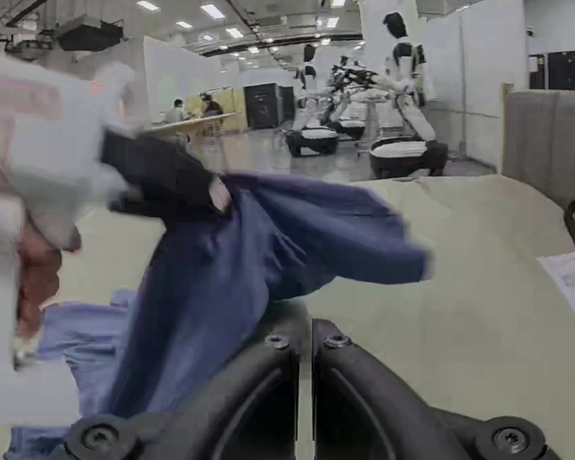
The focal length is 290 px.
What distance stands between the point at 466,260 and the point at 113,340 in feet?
2.142

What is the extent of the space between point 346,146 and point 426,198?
377.1 centimetres

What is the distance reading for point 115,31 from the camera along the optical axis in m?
5.172

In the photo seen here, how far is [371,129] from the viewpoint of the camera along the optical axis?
4.211 metres

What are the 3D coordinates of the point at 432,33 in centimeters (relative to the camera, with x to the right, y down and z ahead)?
(189.0, -254.2, 283.2)

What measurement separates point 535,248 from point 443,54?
3488 millimetres

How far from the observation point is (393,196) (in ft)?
2.858

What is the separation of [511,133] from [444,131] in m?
2.792

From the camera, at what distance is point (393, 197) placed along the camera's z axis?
2.860 feet

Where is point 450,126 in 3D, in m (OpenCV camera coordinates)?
(2.029, -1.258, 3.044)

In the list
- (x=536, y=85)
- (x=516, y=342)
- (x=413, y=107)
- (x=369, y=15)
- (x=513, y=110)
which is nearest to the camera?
(x=516, y=342)

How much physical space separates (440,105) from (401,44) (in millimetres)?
1639

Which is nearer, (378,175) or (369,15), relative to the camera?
(378,175)

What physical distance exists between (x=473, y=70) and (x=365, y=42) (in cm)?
326.5

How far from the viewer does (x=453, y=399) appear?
0.262 meters

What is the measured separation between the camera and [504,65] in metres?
1.834

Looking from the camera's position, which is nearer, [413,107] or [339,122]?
[413,107]

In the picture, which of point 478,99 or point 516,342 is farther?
point 478,99

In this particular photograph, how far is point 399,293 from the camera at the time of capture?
455 millimetres

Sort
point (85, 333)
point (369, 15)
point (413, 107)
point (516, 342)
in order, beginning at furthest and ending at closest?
point (369, 15) → point (413, 107) → point (85, 333) → point (516, 342)

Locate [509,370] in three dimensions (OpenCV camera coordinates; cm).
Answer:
(27.8, 18.9, 26.8)

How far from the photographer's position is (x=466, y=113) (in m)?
2.644

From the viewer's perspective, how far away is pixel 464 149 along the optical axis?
2854 mm
